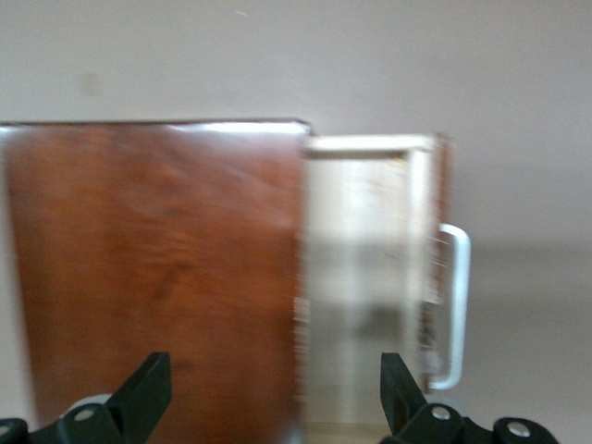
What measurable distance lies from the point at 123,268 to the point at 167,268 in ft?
0.13

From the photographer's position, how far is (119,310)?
0.31m

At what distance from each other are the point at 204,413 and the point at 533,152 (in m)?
0.48

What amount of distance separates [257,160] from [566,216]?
41.4 centimetres

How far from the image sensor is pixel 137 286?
306 mm

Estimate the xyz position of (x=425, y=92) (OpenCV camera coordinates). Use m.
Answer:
(0.161, -0.168, 0.451)

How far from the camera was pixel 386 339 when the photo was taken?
0.38 m

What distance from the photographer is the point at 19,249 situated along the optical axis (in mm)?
312

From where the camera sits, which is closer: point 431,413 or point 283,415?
point 431,413

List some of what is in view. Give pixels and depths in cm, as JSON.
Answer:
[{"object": "box", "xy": [157, 268], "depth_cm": 30.1}]

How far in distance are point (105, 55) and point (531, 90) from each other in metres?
0.55

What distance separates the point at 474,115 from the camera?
447 mm

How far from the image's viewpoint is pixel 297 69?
46.3 centimetres

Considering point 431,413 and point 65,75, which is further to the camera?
point 65,75

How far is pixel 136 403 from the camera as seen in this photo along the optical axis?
12.1cm

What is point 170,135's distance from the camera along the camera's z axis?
281 millimetres

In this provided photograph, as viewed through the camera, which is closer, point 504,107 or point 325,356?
point 325,356

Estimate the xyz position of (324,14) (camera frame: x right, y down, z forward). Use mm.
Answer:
(32, -267, 449)
